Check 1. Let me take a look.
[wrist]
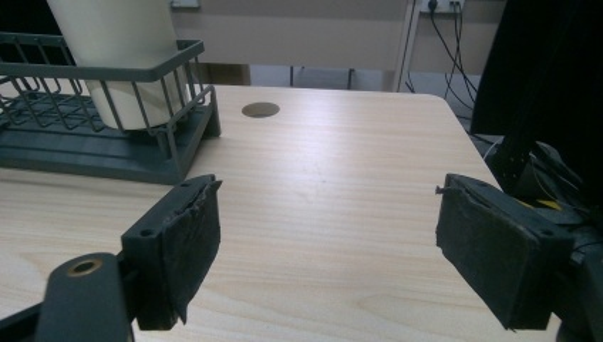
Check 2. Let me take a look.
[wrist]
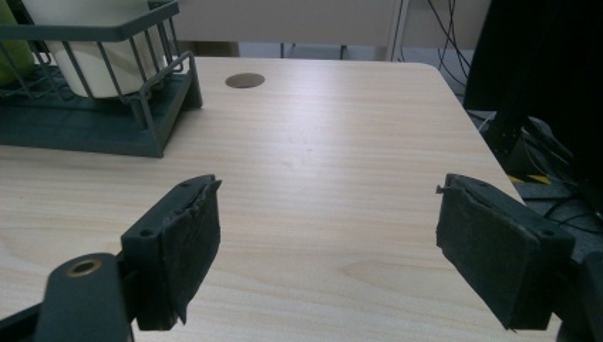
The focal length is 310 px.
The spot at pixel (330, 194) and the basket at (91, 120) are 222 mm apart.
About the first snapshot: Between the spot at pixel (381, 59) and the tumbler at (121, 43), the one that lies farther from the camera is the spot at pixel (381, 59).
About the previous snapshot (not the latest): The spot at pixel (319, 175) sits 290 mm from the camera.
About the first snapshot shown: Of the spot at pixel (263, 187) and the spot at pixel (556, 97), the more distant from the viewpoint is the spot at pixel (556, 97).
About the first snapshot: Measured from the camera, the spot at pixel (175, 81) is 262 mm away.
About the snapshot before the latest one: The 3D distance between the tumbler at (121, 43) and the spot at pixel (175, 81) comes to 48 mm.
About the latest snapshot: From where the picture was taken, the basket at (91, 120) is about 273 mm away.
